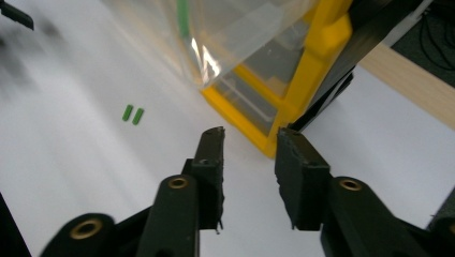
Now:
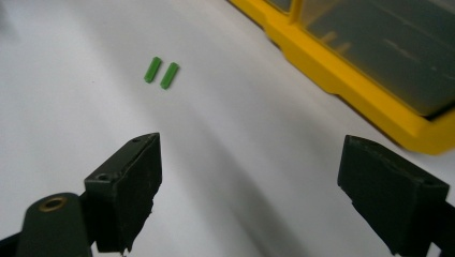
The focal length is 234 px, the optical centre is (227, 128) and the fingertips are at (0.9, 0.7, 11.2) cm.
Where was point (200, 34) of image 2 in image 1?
[156, 87]
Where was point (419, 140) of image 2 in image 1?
[266, 151]
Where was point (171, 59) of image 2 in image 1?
[139, 105]
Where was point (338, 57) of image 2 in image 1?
[231, 106]
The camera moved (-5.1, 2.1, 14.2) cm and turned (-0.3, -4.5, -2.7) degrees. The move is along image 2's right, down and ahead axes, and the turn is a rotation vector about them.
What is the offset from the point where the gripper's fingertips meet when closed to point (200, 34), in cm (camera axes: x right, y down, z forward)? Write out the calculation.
Match in image 1: (156, 87)
Lens distortion: small
Without the rotation = (156, 87) rotated by (0.3, 4.5, 2.7) degrees = (178, 84)
Shift in y = 84 - 34 = 50 px
Pixels from centre = 84 - 128 = -44 px
Depth = (focal length × move down - pixels from centre × move ahead) / shift = (234 × 2.1 - (-44) × 14.2) / 50 = (491.4 - (-624.8)) / 50 = 1116.2 / 50 = 22.3 cm
Right of the camera = (x - centre x) × depth / focal length = (200 - 227) × 22.3 / 234 = -2.6 cm
Down from the camera = (y - centre y) × depth / focal length = (34 - 128) × 22.3 / 234 = -9.0 cm
Offset = (right, down, depth) - fingertips = (-2.6, -9.0, 22.3) - (0.9, 0.7, 11.2) = (-3.5, -9.7, 11.1) cm
Would closing now pinch that exact spot? no
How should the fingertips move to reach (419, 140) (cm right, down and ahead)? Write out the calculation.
Match in image 1: (266, 151)
Lens distortion: small
Without the rotation = (266, 151) rotated by (0.3, 4.5, 2.7) degrees = (284, 152)
Shift in x = 284 - 419 = -135 px
Pixels from centre = 284 - 227 = 57 px
Depth = (focal length × move right - pixels from centre × move ahead) / shift = (234 × (-5.1) - 57 × 14.2) / (-135) = (-1193.4 - 809.4) / (-135) = -2002.8 / (-135) = 14.8 cm
Right of the camera ≈ 12.3 cm
Down from the camera ≈ 0.8 cm
Offset = (right, down, depth) - fingertips = (12.3, 0.8, 14.8) - (0.9, 0.7, 11.2) = (11.4, 0.1, 3.6) cm
Would closing now pinch that exact spot? no
